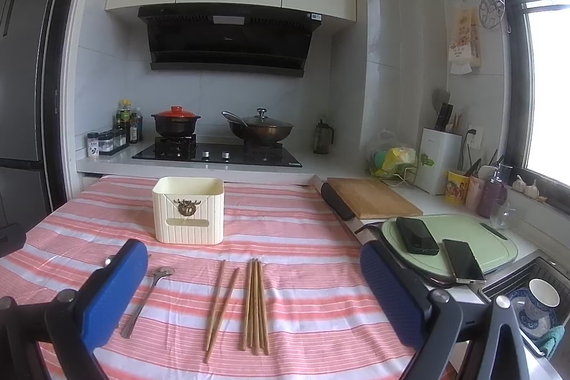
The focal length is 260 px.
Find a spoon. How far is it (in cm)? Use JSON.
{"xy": [165, 270], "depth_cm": 45.9}
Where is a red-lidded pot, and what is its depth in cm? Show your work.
Location: (176, 122)
Endpoints: (155, 123), (196, 120)
Apparent size = sqrt((196 - 155)^2 + (123 - 120)^2) = 41 px
Actual size ≈ 20.3 cm
Depth = focal length * actual size / apparent size = 260 * 20.3 / 41 = 128.7 cm
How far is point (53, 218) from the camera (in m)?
0.56
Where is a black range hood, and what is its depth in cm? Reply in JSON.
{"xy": [188, 35], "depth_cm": 122.4}
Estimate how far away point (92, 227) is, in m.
0.56
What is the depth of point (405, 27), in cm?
92.8
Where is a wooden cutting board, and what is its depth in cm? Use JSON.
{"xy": [370, 198], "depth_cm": 71.5}
